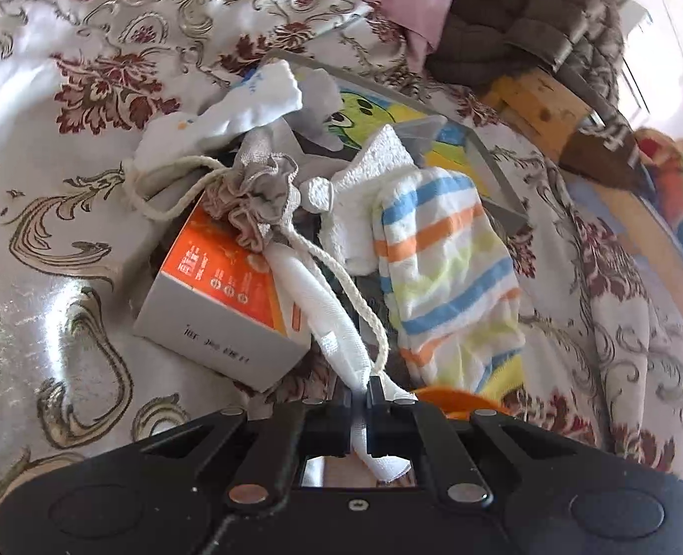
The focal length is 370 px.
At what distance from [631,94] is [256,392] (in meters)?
2.344

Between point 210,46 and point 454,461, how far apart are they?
0.551 metres

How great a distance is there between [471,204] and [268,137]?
0.490 ft

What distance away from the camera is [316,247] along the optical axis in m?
0.178

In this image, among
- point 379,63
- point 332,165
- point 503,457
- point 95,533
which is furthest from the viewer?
point 379,63

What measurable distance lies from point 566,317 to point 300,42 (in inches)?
21.51

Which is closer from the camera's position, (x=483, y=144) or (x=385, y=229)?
(x=385, y=229)

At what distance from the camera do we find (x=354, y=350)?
14.0 centimetres

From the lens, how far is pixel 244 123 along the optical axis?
0.189 metres

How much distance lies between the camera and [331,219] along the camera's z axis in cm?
18.9

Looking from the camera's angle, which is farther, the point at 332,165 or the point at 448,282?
the point at 332,165

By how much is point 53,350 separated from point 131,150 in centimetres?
17.6

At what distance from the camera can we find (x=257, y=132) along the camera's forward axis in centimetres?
19.4

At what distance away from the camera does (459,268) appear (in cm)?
23.0

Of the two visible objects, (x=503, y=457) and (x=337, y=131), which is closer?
(x=503, y=457)

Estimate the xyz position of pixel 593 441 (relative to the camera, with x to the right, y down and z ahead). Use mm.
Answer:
(239, 154, 270)

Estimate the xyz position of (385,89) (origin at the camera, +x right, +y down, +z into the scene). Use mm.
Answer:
(66, -296, 530)

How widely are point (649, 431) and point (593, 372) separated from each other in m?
0.108

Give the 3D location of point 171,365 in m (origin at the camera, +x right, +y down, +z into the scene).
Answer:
(-0.078, 0.039, 0.154)

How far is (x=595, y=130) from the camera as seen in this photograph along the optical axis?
54.4 cm

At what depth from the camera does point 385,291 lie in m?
0.207

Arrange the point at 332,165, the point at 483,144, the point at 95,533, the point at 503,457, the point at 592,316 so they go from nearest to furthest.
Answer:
the point at 95,533, the point at 503,457, the point at 332,165, the point at 592,316, the point at 483,144

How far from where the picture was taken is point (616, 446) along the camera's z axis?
0.271m
